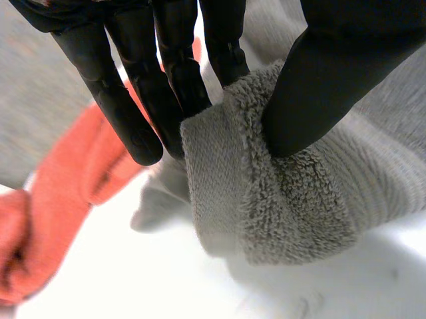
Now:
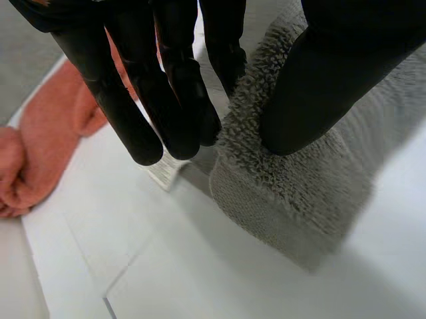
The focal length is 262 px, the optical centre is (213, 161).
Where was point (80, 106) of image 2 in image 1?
[92, 168]
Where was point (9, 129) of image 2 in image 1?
[15, 195]
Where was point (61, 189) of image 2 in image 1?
[61, 277]
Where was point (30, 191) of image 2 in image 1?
[26, 277]
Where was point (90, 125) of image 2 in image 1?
[102, 190]
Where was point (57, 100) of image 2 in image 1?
[69, 160]
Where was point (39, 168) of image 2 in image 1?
[41, 244]
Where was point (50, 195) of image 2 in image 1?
[49, 282]
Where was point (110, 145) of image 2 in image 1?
[123, 221]
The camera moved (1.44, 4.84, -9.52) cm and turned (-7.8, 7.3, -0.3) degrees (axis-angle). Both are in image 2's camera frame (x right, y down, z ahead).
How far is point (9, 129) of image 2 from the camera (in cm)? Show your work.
Match in image 1: (15, 195)
Lens distortion: small
Without the rotation = (15, 195) rotated by (7.8, -7.3, 0.3) degrees = (-41, 160)
Parallax in x = -41 − 9 = -50 px
Pixels from centre = -41 − 213 = -254 px
Depth = (focal length × move right − pixels from centre × move ahead) / parallax = (262 × 1.44 − (-254) × (-9.52)) / (-50) = (377.28 − 2418.08) / (-50) = -2040.8 / (-50) = 40.8 cm
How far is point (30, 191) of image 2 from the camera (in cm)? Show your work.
Match in image 1: (26, 277)
Lens distortion: small
Without the rotation = (26, 277) rotated by (7.8, -7.3, 0.3) degrees = (-18, 245)
Parallax in y = 245 − 191 = 54 px
Pixels from centre = 245 − 161 = 84 px
Depth = (focal length × move down − pixels from centre × move ahead) / parallax = (262 × 4.84 − 84 × (-9.52)) / 54 = (1268.08 − (-799.68)) / 54 = 2067.76 / 54 = 38.3 cm
